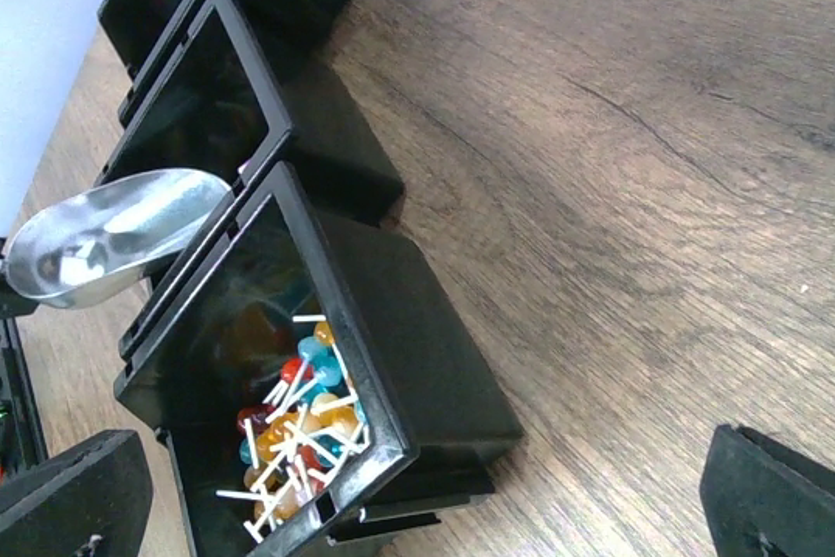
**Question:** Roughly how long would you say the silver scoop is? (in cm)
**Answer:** 11.2

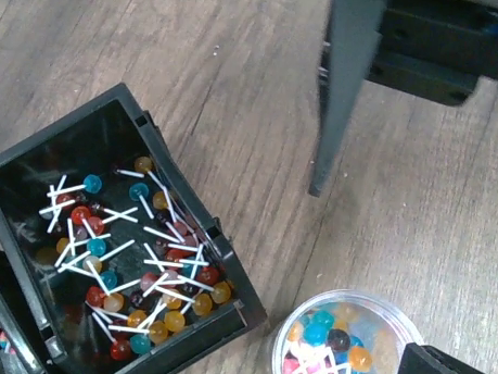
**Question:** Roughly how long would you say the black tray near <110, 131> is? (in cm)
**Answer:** 18.3

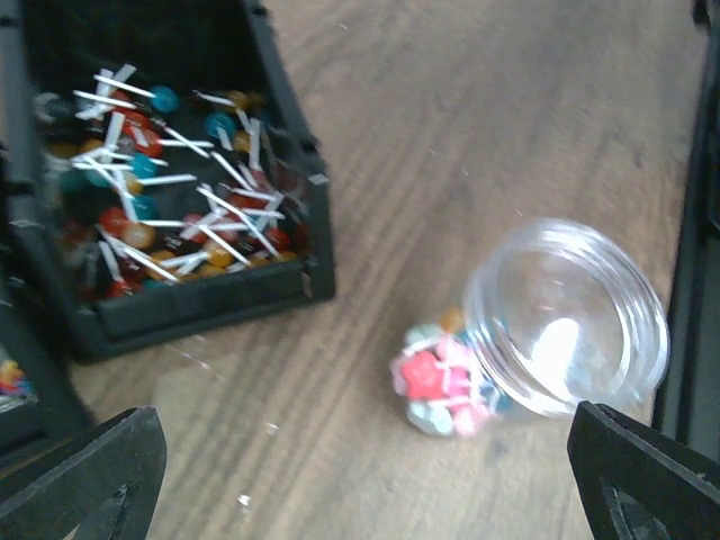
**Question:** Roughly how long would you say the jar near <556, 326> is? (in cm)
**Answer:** 11.6

